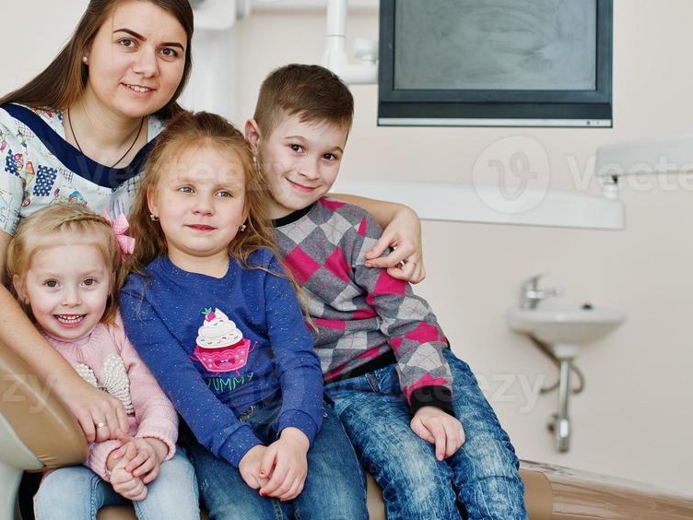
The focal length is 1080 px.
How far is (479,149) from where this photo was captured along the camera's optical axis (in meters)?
3.32

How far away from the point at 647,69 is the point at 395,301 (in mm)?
2025

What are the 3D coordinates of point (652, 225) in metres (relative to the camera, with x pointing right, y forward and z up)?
(0.96, 3.42, 0.11)

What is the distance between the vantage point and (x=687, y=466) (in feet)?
11.3

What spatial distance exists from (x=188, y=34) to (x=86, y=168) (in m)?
0.27

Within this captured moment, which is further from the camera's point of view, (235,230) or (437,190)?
(437,190)

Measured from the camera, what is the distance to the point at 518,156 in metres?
3.33

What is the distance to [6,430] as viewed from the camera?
127cm

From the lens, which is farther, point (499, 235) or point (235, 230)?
point (499, 235)

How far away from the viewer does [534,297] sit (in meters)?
3.26

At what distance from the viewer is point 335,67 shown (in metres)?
2.00

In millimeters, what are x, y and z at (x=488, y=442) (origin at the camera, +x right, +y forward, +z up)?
(201, 1550, -257)

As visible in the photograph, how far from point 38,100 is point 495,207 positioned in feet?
2.59

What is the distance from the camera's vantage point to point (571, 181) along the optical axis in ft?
11.0

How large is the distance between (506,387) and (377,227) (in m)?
1.65

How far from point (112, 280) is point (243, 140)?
0.93 ft

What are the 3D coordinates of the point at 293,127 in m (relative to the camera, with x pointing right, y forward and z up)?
(-0.08, 1.68, 0.21)

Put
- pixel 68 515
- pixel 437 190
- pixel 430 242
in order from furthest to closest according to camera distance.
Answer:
pixel 430 242, pixel 437 190, pixel 68 515

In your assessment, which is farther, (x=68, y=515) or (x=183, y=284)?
(x=183, y=284)

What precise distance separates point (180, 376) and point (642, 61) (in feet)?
7.86

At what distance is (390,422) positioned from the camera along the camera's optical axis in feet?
5.11

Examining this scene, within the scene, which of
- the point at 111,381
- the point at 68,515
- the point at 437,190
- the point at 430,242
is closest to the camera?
the point at 68,515

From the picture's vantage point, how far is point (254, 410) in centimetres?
153
